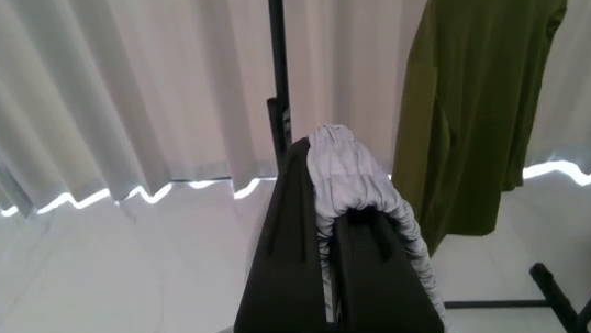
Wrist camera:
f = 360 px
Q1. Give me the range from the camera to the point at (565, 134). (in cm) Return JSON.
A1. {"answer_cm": 143.2}

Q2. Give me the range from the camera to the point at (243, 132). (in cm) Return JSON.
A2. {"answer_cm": 139.1}

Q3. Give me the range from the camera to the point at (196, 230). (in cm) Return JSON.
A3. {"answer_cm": 134.0}

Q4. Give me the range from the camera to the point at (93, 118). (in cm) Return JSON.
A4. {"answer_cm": 129.1}

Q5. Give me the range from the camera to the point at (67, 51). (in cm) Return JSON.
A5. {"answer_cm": 114.5}

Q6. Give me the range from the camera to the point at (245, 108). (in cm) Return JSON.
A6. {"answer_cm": 134.0}

